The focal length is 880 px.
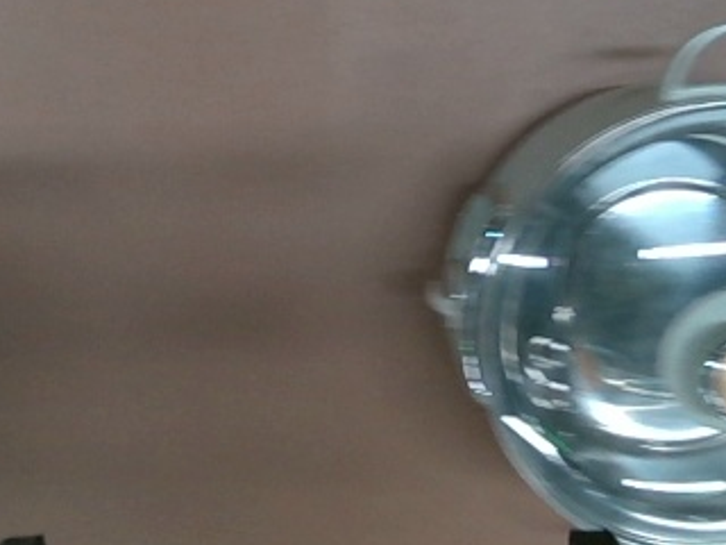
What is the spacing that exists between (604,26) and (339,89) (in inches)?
6.63

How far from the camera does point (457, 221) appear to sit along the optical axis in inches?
22.12

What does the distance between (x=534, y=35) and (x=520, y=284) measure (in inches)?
6.85

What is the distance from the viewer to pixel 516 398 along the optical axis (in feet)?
1.488

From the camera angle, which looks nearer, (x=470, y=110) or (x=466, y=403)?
(x=470, y=110)

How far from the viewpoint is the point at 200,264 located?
1.914ft

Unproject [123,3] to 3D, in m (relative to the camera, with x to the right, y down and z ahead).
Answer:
(-0.151, -0.170, 0.547)

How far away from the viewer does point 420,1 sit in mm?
535

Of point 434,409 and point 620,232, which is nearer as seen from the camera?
point 620,232

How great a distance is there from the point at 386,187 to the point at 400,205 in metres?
0.015

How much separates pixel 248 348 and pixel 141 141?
153 millimetres

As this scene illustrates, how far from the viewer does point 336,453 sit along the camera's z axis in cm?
60.8

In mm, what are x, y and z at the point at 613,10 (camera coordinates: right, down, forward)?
(153, -161, 528)

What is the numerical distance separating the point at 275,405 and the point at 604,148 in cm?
29.0

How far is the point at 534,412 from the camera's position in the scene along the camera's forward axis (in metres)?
0.455

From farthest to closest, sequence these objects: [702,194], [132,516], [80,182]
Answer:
[132,516] → [80,182] → [702,194]

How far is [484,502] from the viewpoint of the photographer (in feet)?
1.999

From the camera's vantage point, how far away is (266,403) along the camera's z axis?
603 mm

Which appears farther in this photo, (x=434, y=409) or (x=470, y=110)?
(x=434, y=409)

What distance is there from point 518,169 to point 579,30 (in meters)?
0.107

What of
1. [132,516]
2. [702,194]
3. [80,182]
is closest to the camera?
[702,194]

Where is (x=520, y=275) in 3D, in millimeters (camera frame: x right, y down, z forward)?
(81, 1, 455)

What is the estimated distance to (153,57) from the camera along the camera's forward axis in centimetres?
55.4
